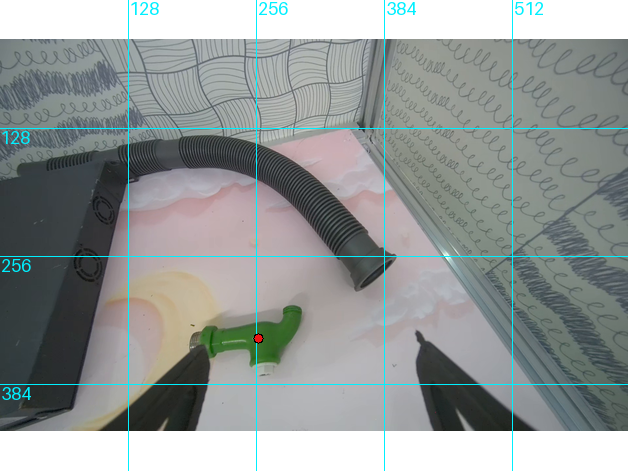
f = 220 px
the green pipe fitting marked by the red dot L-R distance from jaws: Left: 0.051 m.
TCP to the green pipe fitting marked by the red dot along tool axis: 0.081 m.
